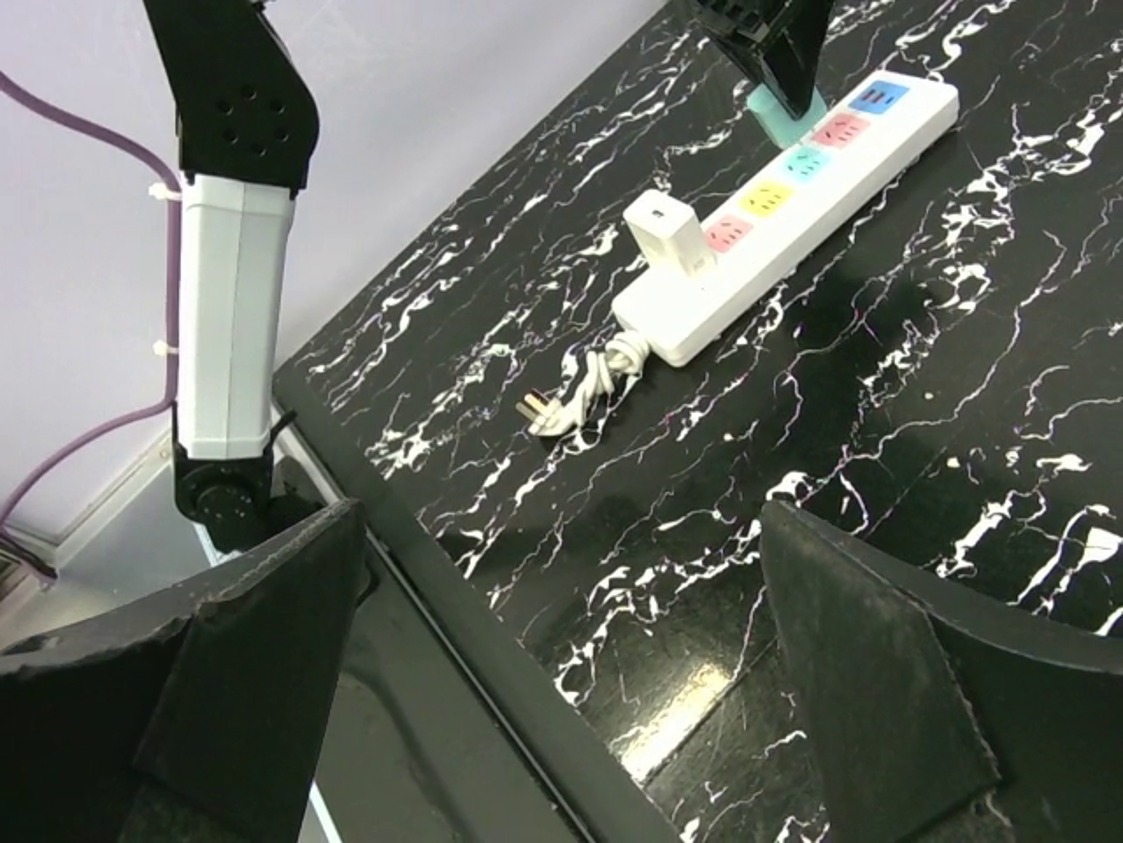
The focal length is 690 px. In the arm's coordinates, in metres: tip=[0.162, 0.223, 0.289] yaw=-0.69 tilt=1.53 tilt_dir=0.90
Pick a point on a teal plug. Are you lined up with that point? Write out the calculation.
Teal plug: pixel (778, 123)
Spot straight below the gripper: (793, 764)
Gap right in the picture ≈ 0.089 m (as if seen from straight overhead; perspective puts the point's pixel left of the landing spot)
Gap up in the picture ≈ 0.401 m
Picture right, in the arm's axes = (cos(yaw), sin(yaw)) = (cos(-0.69), sin(-0.69)) = (0.771, -0.637)
Picture up, in the arm's axes = (-sin(yaw), cos(yaw)) = (0.637, 0.771)
Move = gap right · picture right + gap up · picture up = 0.089 · (0.771, -0.637) + 0.401 · (0.637, 0.771) = (0.324, 0.252) m
New position = tip + move = (0.162, 0.223) + (0.324, 0.252) = (0.486, 0.475) m
Length of the move = √(0.324² + 0.252²) = 0.410 m
Lined up (within 0.02 m)? 0.410 ≥ 0.02, so no
